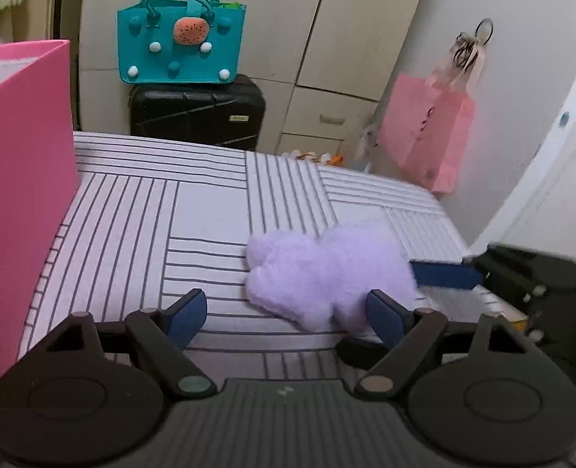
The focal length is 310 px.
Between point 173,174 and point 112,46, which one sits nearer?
point 173,174

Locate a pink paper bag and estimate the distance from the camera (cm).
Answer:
(426, 131), 74.3 cm

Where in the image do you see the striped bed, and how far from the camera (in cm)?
(163, 214), 20.1 cm

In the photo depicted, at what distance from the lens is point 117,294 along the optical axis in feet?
0.493

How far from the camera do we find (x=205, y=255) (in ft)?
0.616

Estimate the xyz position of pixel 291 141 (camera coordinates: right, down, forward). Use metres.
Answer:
(0.014, -0.335, 1.101)

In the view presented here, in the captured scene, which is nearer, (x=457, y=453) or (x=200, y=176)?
(x=457, y=453)

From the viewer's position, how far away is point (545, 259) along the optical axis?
15.3 centimetres

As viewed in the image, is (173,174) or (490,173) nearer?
(173,174)

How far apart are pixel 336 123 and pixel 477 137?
21.95 inches

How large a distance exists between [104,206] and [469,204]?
769 mm

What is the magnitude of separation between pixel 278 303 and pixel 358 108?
1.062 m

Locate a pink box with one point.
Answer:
(9, 214)

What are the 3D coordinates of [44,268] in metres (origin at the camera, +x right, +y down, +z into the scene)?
(-0.143, 0.022, 0.141)

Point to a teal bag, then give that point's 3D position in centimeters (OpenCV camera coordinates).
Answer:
(182,43), at (-23.4, -42.1, 57.0)

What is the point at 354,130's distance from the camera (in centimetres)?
112.6

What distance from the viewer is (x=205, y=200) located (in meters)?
0.223

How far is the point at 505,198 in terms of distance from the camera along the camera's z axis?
0.579 metres

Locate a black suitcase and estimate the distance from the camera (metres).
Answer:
(197, 110), 0.687 metres

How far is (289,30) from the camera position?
787 mm

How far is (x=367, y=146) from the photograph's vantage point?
1.057 m

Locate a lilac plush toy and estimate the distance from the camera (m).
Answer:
(322,277), 0.159 m

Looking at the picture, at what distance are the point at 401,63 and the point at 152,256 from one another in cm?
109.8
